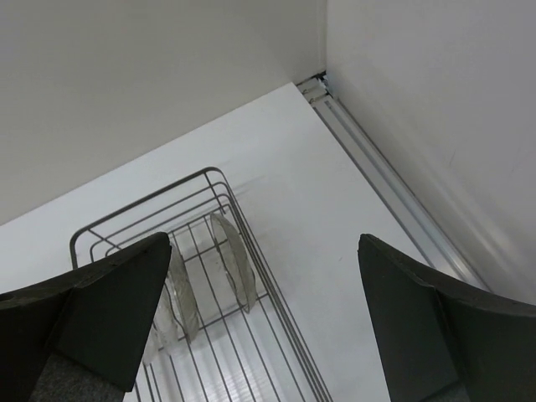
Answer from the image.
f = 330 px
How far is the rack at <252, 356> in front of your fingers, counting only the direction they point? Answer in a sentence. -> Depth-wise, along the approach, the rack at <252, 356> lies in front of the fingers by 0.049 m.
Should you shift left or right to be lined up with the rack at <252, 356>? Answer in a sentence. -> To center on the rack at <252, 356>, the arm must translate left.
